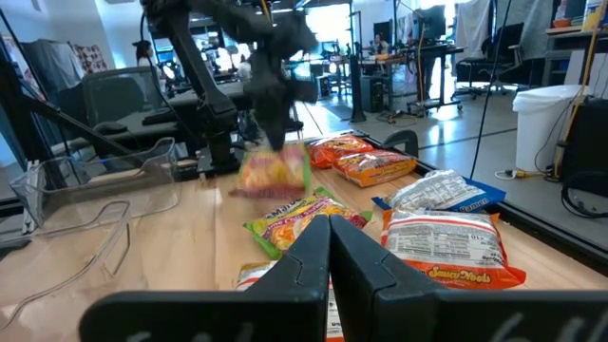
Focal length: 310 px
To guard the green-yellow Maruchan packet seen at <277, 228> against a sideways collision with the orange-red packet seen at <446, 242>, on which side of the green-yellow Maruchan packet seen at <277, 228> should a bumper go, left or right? right
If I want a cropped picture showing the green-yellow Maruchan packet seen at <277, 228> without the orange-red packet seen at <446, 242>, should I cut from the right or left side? right
